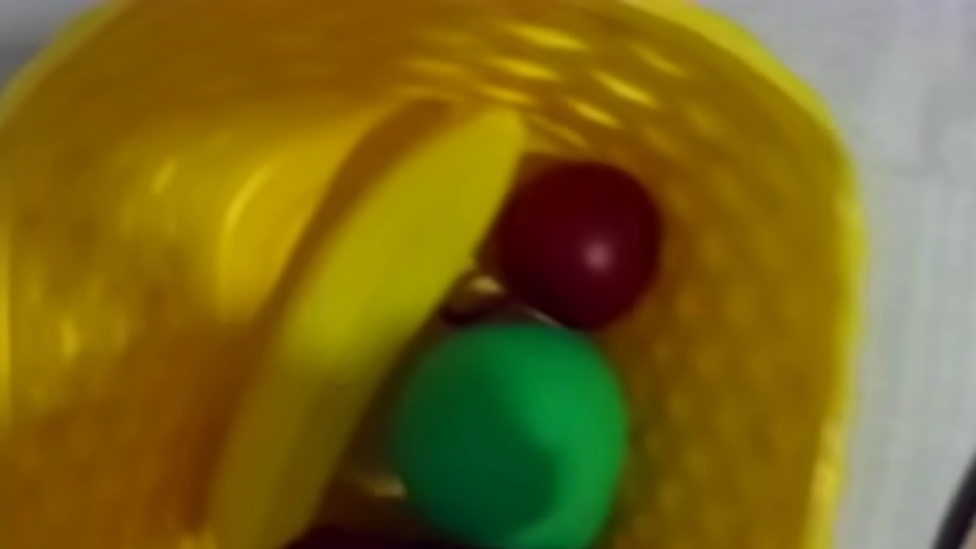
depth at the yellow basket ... 18cm
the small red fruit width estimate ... 5cm
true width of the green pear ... 7cm
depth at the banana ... 22cm
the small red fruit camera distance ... 21cm
